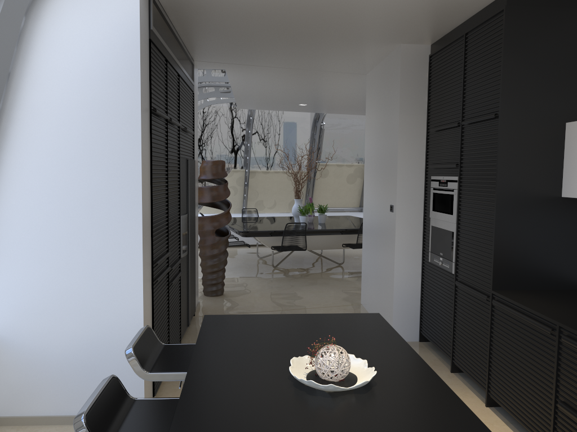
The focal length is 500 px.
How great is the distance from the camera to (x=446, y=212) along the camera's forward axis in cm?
431

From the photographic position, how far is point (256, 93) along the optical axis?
7.78 meters

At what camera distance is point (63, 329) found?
3229 millimetres

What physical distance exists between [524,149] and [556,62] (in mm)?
629

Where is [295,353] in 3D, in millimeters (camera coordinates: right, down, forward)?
(31, 616, 2232)

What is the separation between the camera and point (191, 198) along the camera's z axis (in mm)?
5365

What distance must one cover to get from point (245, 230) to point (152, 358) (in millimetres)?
5404

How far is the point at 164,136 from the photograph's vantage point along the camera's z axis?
155 inches

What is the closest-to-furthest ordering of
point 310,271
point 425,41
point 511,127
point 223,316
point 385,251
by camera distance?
point 223,316
point 511,127
point 425,41
point 385,251
point 310,271

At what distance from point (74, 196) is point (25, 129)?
1.66 ft

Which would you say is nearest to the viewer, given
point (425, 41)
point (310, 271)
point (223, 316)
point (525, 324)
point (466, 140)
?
point (223, 316)

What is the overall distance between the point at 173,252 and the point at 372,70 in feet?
10.6

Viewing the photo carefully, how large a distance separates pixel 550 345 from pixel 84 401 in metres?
2.91

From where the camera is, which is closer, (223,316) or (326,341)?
(326,341)

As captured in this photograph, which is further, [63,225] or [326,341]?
[63,225]

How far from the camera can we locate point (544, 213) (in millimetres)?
3505

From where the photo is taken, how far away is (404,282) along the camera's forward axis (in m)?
4.93

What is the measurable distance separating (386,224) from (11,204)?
3456 millimetres

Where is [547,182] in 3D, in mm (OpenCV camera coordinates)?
(1811, -234, 3487)

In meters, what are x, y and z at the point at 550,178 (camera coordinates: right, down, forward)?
(1.83, -0.26, 3.49)

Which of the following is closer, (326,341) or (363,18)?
(326,341)

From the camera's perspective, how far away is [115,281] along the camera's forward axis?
3.22m

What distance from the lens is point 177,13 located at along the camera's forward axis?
12.8 feet
